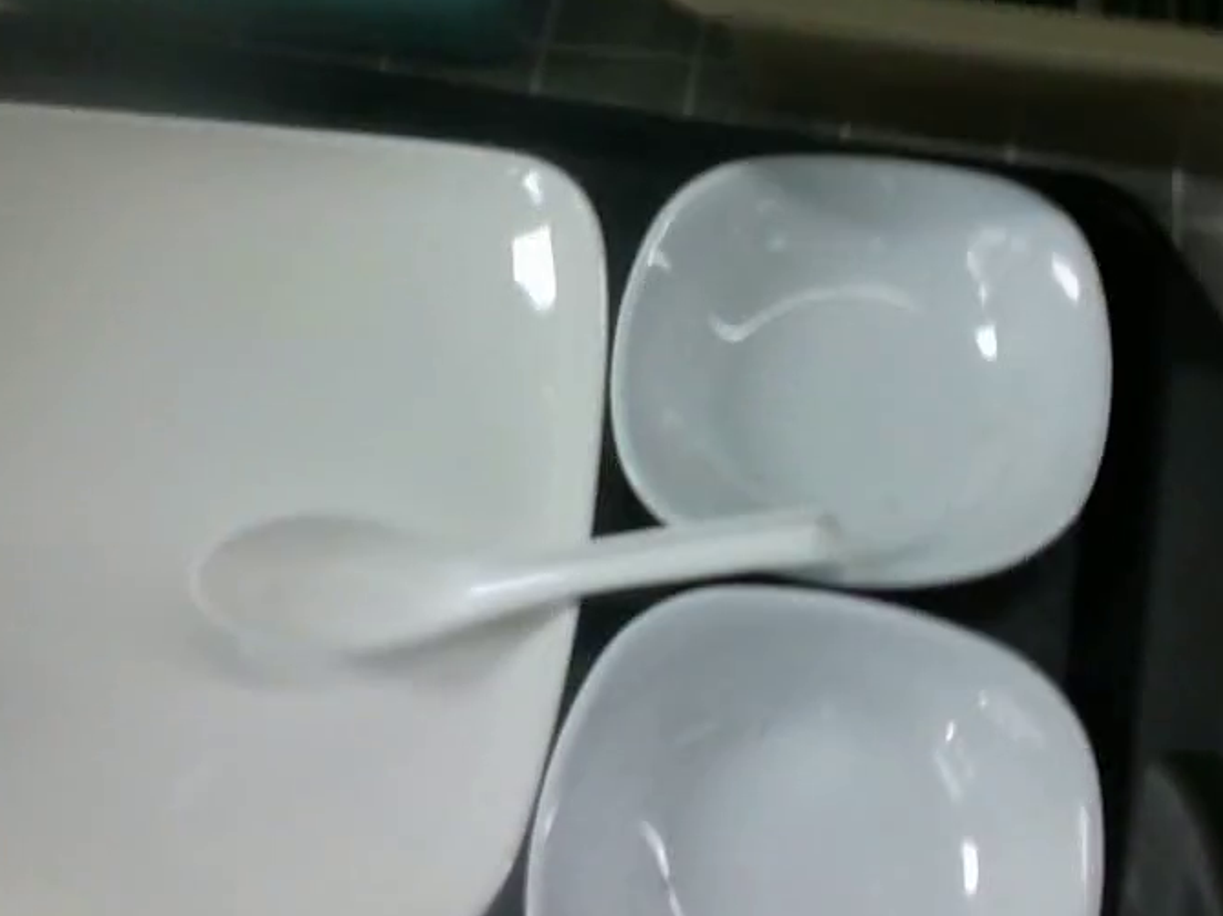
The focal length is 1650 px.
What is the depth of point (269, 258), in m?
0.472
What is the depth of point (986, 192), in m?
0.445
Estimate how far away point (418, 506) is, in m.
0.442
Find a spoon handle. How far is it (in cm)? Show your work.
Pixel: (767, 542)
Opposite edges: (473, 587), (834, 531)
Span in the image = √((834 - 473)² + (587 - 531)²) = 365 px
Physical span ≈ 9.5 cm
Depth = focal length · physical span / span in the image = 1650 · 9.5 / 365 = 42.9 cm
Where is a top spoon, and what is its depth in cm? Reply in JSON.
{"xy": [313, 582], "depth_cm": 43.4}
